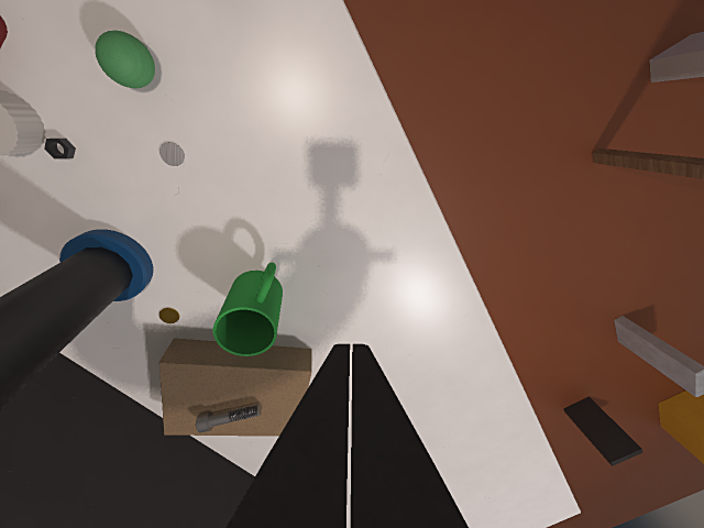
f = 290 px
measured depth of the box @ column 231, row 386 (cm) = 41
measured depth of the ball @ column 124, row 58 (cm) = 25
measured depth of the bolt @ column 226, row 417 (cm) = 41
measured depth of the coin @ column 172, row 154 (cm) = 32
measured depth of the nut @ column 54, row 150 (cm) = 30
